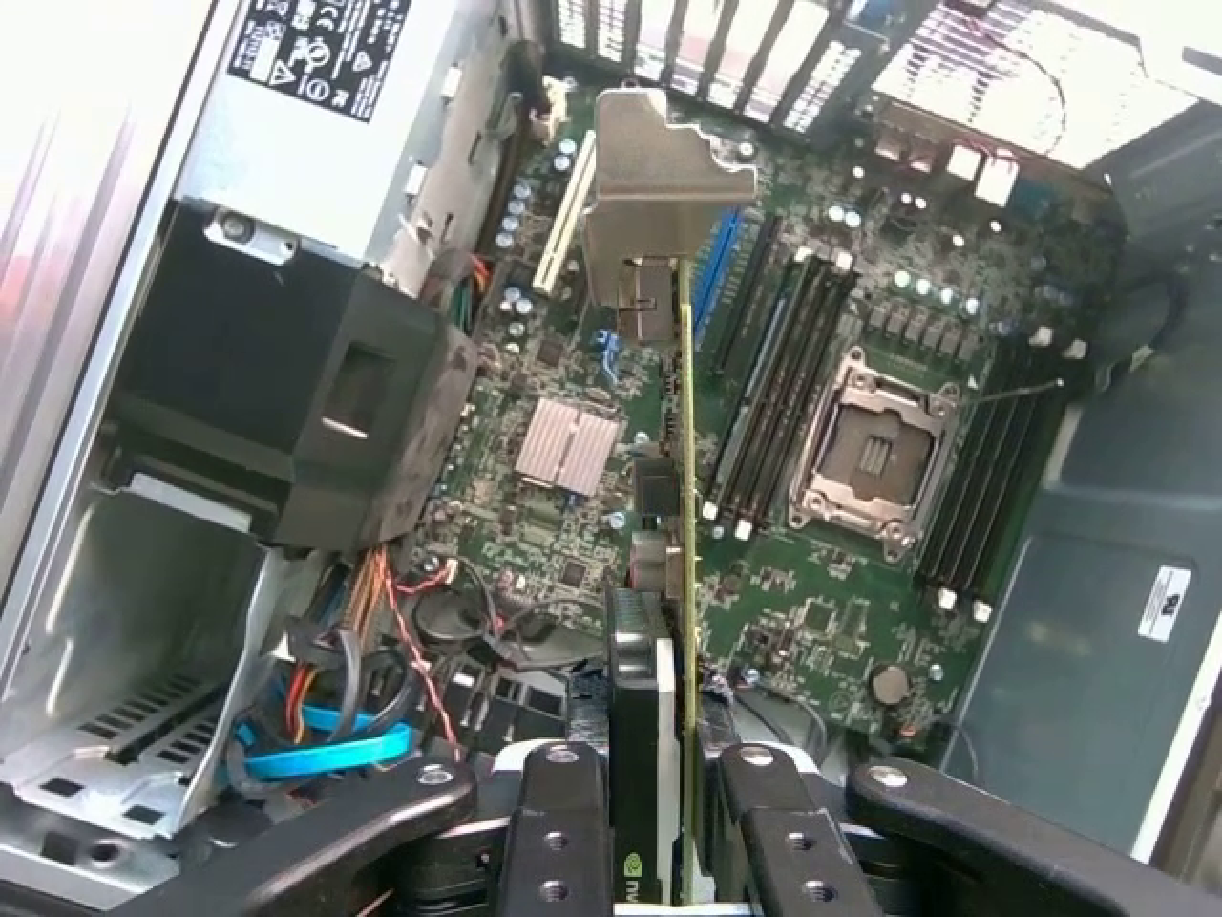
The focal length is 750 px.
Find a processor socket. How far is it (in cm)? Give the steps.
Pixel: (875, 449)
Edges: (849, 528), (901, 382)
Size in the image = sqrt((901 - 849)**2 + (528 - 382)**2) = 155 px
Physical size ~ 8.3 cm
Distance = focal length * physical size / size in the image = 750 * 8.3 / 155 = 40.2 cm
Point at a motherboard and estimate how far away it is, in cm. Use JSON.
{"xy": [892, 323], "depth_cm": 40.1}
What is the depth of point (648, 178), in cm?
12.8
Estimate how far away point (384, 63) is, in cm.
25.1
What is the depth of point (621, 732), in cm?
12.5
